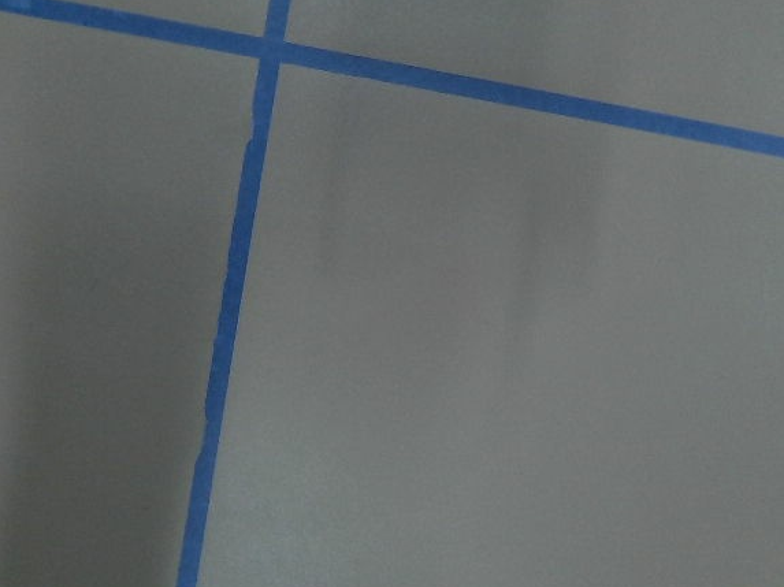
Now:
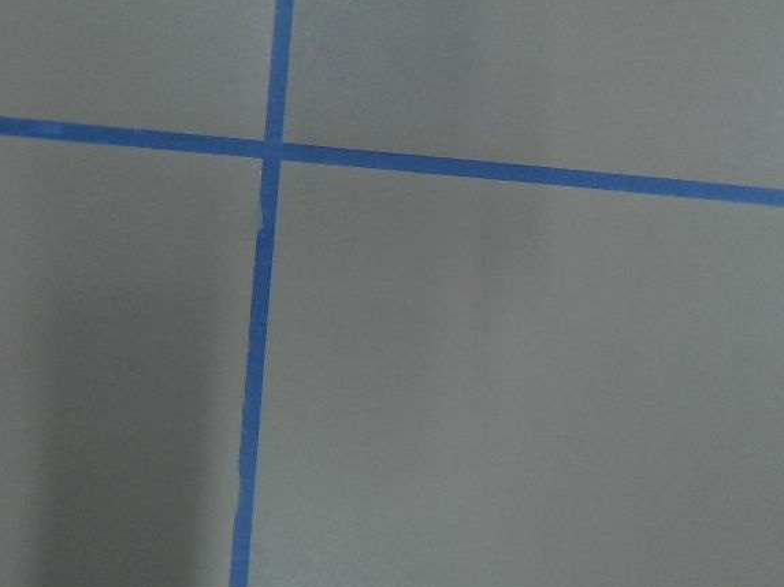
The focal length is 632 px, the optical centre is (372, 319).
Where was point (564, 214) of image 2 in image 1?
[600, 156]
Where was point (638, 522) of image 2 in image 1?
[641, 509]
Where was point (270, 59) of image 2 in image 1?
out of view
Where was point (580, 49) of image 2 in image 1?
out of view
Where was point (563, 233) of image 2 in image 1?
[596, 178]
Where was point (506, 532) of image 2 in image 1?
[494, 507]
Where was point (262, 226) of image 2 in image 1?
[252, 138]
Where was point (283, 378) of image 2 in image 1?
[263, 313]
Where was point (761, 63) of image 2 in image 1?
out of view
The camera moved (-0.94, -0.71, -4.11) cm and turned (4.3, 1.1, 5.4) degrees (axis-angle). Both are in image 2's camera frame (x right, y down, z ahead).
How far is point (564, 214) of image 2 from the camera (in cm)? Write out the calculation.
In image 1: (600, 156)
Lens distortion: small
With the camera's turn undone = (600, 156) rotated by (-4.3, -1.1, -5.4) degrees = (569, 187)
Disparity in y = 187 - 214 = -27 px
Pixels from centre = 187 - 319 = -132 px
Depth = (focal length × move down - pixels from centre × move ahead) / disparity = (632 × (-0.71) - (-132) × (-4.11)) / (-27) = (-448.72 - 542.52) / (-27) = -991.24 / (-27) = 36.7 cm
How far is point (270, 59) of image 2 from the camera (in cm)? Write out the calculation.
In image 1: out of view, so can't triangulate
Estimated depth ≈ 35.5 cm
